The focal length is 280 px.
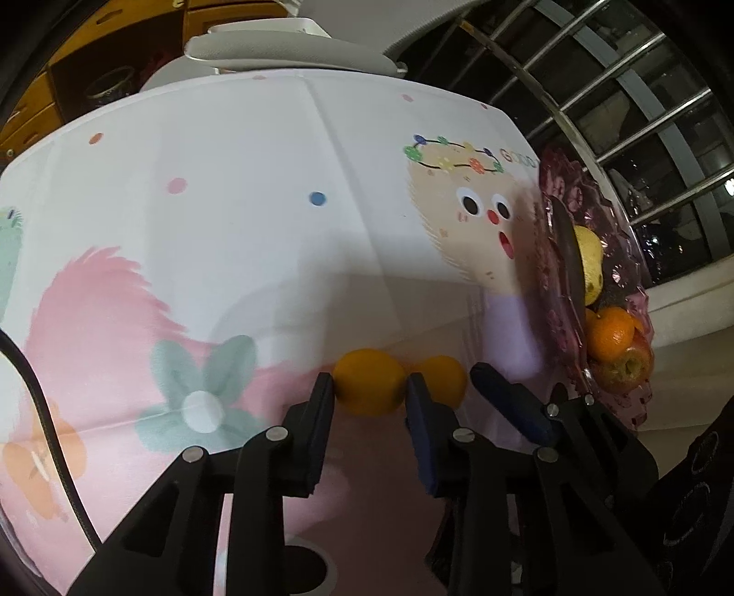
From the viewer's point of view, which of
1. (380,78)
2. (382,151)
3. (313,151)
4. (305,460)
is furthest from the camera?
(380,78)

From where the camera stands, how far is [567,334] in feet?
0.436

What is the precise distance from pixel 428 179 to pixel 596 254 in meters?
0.152

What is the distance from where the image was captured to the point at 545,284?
15.7 cm

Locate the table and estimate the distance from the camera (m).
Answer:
(257, 193), 0.148 m

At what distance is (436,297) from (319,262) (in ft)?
0.251

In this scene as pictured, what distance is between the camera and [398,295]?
165 millimetres

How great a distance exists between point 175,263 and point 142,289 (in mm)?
23

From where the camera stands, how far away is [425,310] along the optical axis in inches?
6.68

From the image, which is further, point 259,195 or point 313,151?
point 313,151

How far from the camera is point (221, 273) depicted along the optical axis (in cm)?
13.1

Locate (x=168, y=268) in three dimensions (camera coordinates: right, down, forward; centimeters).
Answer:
(-10.3, -2.2, 12.0)

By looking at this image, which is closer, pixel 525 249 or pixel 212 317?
pixel 212 317

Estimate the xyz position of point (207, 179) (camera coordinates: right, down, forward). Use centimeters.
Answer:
(-9.5, -8.0, 13.8)

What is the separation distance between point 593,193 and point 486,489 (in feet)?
1.104

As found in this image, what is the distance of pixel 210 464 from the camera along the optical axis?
0.216ft

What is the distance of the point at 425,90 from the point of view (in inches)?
9.69

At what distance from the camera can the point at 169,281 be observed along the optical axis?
0.119m
